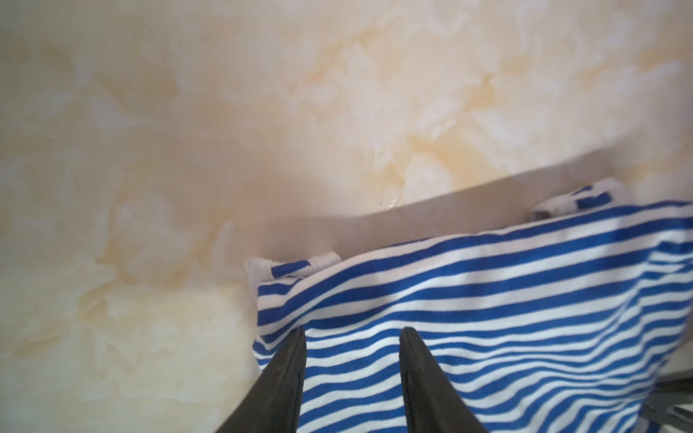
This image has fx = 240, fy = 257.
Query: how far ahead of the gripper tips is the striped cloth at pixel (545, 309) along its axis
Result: 0.016 meters.
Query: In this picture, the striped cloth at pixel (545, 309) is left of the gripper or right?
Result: Right, I think.
